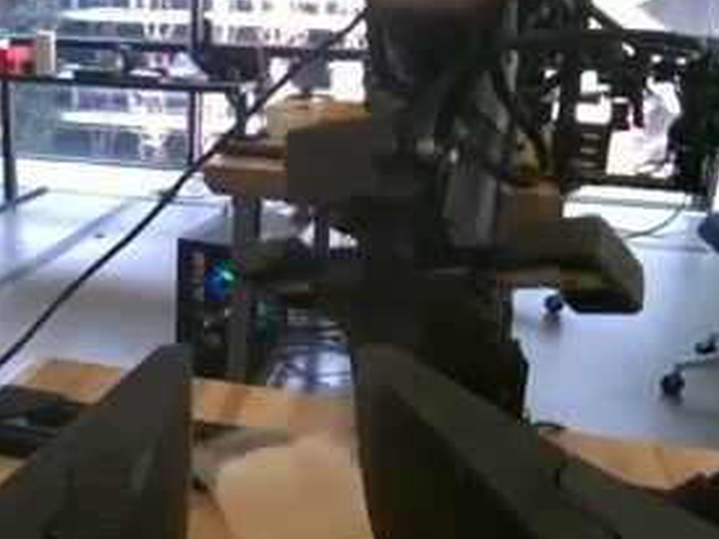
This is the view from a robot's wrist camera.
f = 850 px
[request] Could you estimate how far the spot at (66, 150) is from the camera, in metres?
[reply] 4.88
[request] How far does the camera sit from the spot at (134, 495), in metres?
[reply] 0.06
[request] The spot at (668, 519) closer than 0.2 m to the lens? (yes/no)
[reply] yes
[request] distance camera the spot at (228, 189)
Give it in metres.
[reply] 1.97
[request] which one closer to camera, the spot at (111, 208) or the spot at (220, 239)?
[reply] spot at (220, 239)
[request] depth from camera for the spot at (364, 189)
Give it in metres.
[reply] 0.36
